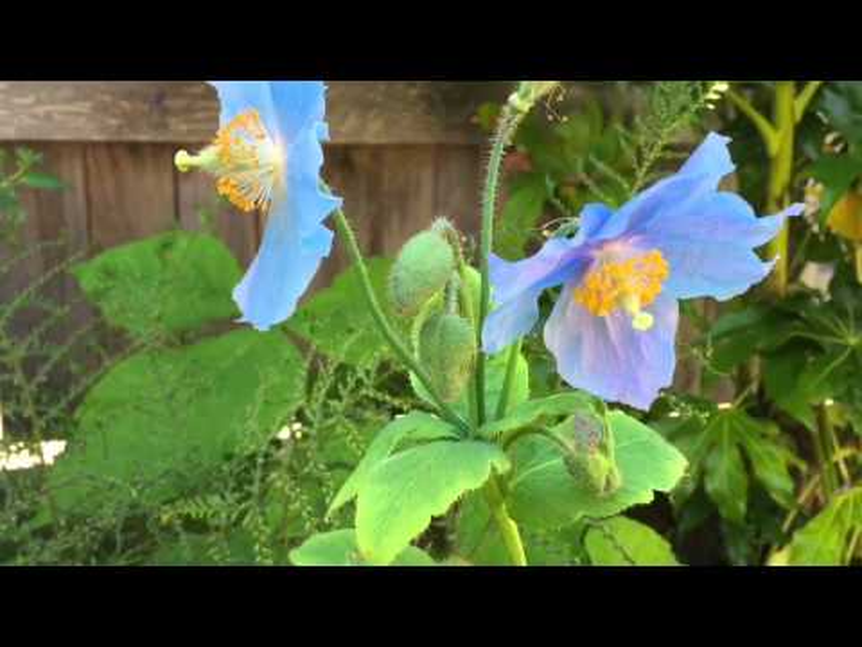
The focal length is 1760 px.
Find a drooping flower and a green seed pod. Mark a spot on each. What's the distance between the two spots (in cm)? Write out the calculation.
Drooping flower: at (634, 277), depth: about 52.4 cm
Green seed pod: at (448, 353), depth: about 50.8 cm
Gap across the image: about 6.0 cm
Depth gap = 52.4 - 50.8 = 1.6 cm
Total distance = sqrt(gap across the image^2 + depth gap^2) = sqrt(6.0^2 + 1.6^2) = 6.2 cm
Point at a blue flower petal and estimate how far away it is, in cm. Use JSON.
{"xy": [290, 198], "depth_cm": 52.7}
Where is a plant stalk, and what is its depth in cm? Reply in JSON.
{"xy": [487, 238], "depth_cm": 50.7}
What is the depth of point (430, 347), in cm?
50.9
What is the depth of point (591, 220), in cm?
50.9
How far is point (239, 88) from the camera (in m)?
0.57
